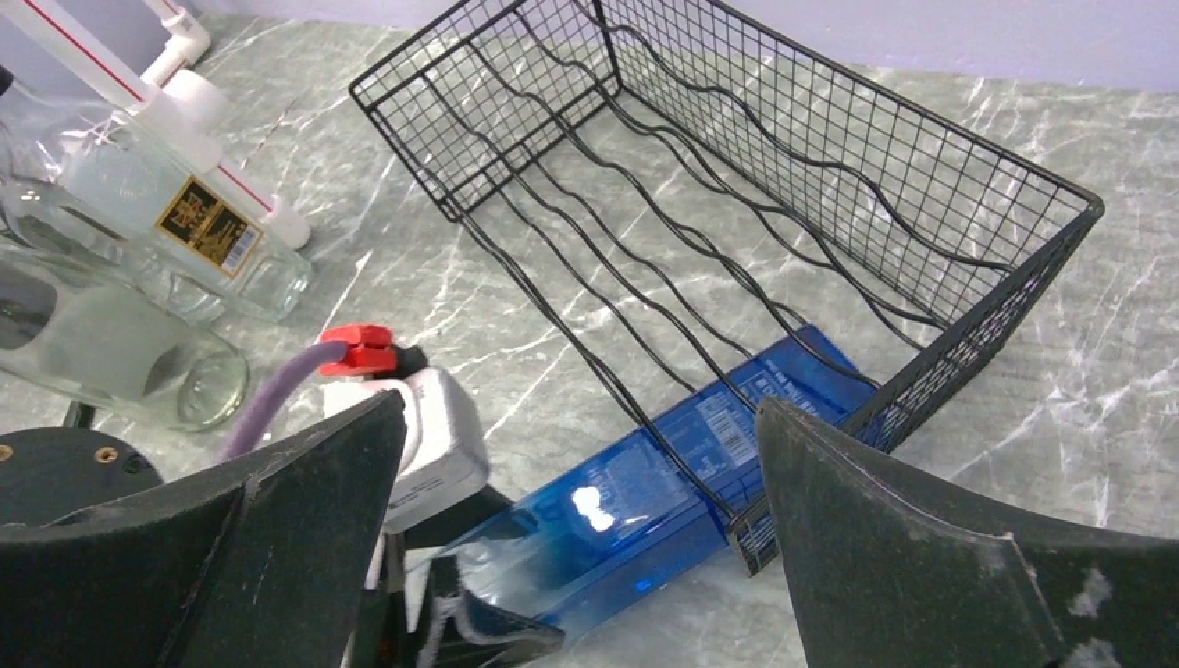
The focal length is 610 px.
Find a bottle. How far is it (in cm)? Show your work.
Position in the image: (157, 372)
Edge pixels: (92, 404), (134, 289)
Apparent size = √((134 − 92)² + (404 − 289)²) = 122 px
Actual size ≈ 9.0 cm
Distance from the camera = focal length × actual size / apparent size = 610 × 9.0 / 122 = 45.0 cm
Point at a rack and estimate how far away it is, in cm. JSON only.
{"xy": [915, 219], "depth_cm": 41.3}
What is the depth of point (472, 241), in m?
0.51
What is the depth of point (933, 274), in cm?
39.4
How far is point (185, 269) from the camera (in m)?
0.45
